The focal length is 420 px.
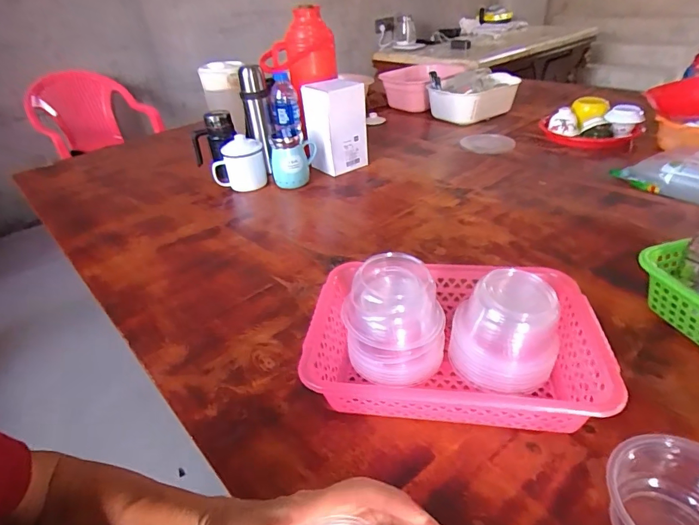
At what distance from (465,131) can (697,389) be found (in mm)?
1032

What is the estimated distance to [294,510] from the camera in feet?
0.88

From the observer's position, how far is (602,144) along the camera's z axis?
109.8 cm

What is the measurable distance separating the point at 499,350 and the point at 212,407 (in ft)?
1.10

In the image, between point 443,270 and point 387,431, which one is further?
point 443,270

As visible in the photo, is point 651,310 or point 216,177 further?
point 216,177

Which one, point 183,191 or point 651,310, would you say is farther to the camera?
point 183,191

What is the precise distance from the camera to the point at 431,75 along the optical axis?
55.20 inches

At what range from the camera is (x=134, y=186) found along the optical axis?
109.9 centimetres

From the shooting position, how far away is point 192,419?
0.48 meters

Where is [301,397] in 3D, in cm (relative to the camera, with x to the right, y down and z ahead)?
(-5.6, 15.9, 49.7)

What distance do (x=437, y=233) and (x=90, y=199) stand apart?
84.9 cm

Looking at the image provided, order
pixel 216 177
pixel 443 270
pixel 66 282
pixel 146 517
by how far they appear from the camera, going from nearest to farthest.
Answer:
pixel 146 517 < pixel 443 270 < pixel 216 177 < pixel 66 282

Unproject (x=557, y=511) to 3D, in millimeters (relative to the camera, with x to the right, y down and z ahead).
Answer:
(182, 217, 368)

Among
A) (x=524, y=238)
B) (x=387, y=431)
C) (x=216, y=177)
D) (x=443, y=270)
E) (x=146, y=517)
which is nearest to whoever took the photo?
(x=146, y=517)

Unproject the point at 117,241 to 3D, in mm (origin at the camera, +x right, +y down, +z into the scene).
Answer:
(-460, -42, 832)

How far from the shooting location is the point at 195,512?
30.3 centimetres

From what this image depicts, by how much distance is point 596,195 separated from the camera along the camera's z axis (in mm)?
862

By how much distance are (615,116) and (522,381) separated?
3.290 ft

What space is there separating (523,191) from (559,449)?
61.6 centimetres

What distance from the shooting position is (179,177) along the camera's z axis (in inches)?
44.03

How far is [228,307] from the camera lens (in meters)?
0.64

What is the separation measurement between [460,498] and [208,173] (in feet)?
3.10
